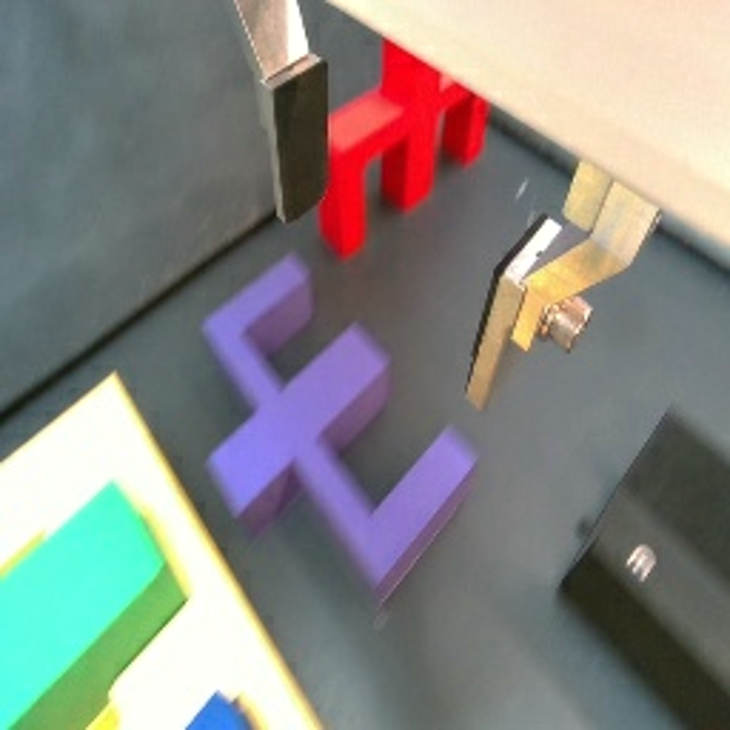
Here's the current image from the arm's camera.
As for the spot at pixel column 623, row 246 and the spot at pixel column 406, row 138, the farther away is the spot at pixel column 406, row 138.
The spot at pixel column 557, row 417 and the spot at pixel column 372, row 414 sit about 11.2cm from each other.
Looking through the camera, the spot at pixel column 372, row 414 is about 26.9cm away.
